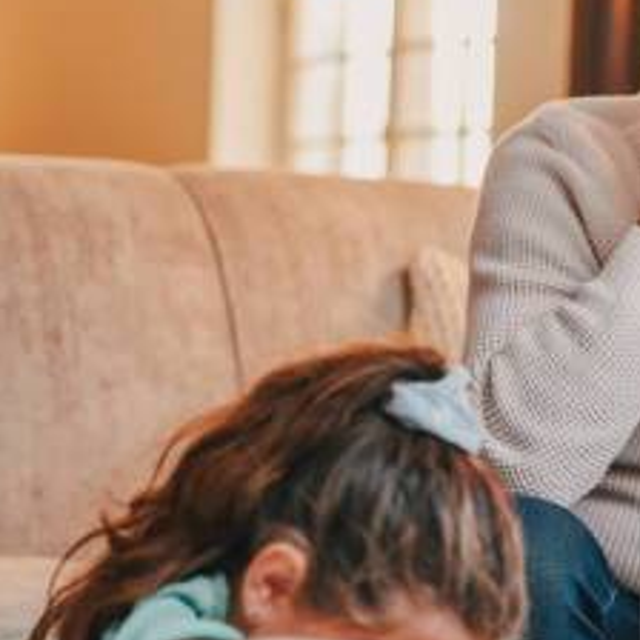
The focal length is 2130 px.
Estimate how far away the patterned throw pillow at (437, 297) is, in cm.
278.5
